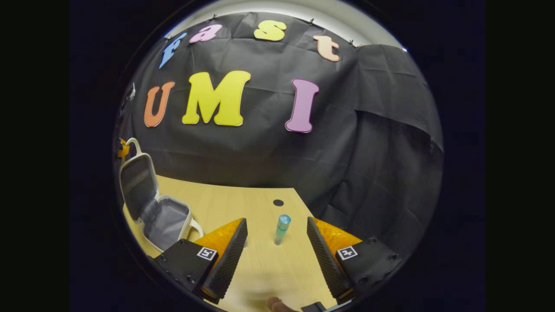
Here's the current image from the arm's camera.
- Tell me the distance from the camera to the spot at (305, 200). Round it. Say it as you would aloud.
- ninety-three centimetres
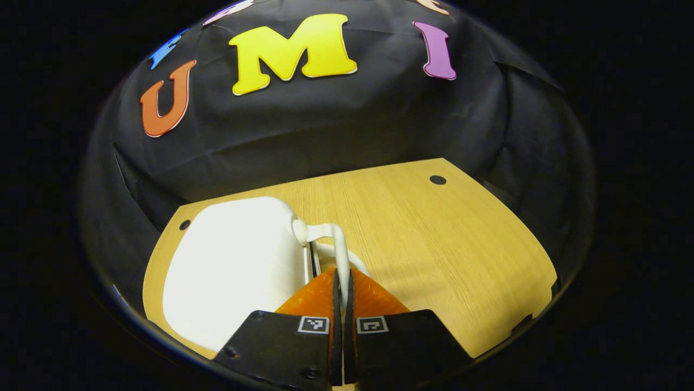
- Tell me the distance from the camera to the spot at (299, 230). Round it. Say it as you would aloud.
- sixteen centimetres
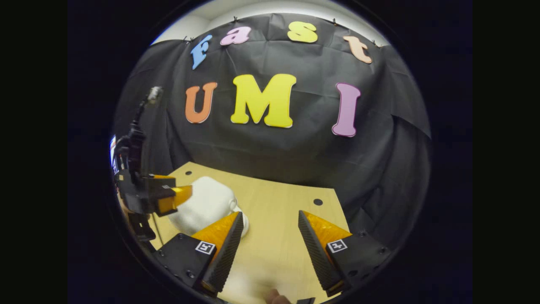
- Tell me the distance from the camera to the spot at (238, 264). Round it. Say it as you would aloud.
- thirty-three centimetres
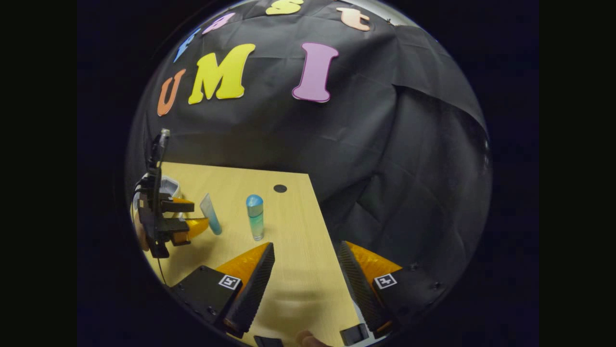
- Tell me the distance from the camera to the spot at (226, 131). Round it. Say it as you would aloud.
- sixty-one centimetres
